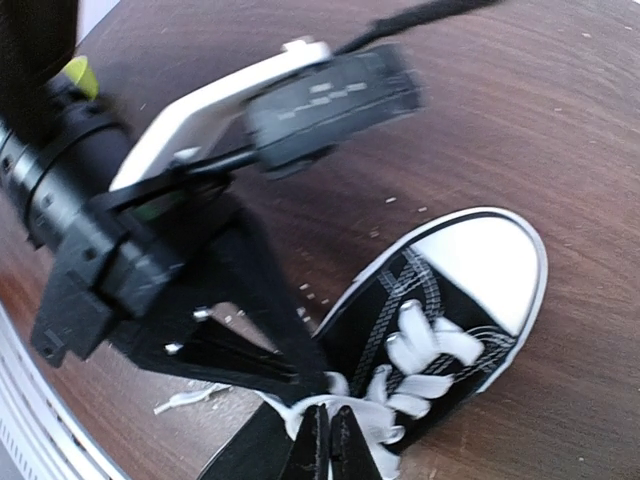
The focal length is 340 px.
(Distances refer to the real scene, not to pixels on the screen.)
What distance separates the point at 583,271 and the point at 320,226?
17.7 centimetres

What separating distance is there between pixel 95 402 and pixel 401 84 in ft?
0.99

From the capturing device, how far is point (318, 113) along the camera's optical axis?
86 mm

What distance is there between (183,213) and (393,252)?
0.12 meters

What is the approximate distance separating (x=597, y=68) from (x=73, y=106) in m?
0.39

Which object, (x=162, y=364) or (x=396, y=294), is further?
(x=396, y=294)

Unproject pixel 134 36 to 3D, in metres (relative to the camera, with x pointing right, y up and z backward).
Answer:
(-0.283, 0.299, -0.387)

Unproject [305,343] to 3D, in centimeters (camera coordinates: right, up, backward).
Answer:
(-0.7, -3.9, -12.3)

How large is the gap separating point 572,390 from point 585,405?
0.01m

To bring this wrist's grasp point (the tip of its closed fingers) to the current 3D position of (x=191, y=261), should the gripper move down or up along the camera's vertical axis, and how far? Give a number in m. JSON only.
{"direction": "up", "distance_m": 0.048}

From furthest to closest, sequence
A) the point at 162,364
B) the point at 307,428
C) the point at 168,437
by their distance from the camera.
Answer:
the point at 168,437, the point at 162,364, the point at 307,428

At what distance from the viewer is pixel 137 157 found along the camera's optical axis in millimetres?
85

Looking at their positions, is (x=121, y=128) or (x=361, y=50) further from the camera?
(x=121, y=128)

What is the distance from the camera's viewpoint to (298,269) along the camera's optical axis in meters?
0.21

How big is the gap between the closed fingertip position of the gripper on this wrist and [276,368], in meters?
0.04

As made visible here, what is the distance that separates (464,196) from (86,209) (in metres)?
0.20

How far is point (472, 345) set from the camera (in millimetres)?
133

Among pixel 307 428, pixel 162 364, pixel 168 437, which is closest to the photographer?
pixel 307 428

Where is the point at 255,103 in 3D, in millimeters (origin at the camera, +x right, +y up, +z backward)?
(-19, 37, -87)

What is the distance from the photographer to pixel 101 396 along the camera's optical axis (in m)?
0.21

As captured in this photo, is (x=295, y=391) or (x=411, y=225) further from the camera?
(x=411, y=225)

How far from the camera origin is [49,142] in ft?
0.28

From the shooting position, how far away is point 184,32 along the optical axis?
35.0 centimetres

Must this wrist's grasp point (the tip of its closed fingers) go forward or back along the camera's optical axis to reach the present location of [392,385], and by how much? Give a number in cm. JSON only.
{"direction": "forward", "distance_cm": 4.5}

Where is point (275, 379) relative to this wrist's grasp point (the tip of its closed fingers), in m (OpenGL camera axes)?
(-0.021, -0.002, -0.034)

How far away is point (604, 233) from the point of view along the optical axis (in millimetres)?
176

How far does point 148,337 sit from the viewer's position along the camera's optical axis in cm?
10.4
